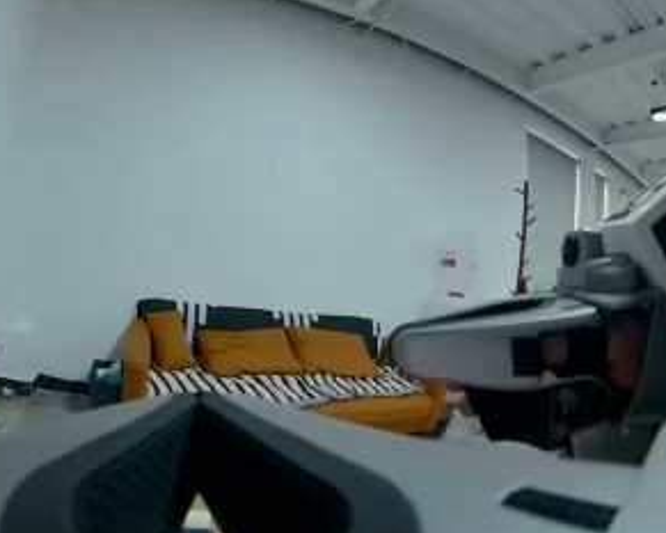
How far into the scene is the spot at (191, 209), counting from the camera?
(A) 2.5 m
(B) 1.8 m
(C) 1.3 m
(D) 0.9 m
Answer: B
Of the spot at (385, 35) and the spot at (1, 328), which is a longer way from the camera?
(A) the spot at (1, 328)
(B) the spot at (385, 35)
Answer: B
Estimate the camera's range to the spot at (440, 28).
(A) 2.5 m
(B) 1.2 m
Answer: A
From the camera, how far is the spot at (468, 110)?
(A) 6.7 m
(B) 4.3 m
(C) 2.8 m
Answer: C
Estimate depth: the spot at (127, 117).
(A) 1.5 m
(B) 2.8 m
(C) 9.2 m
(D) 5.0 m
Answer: A
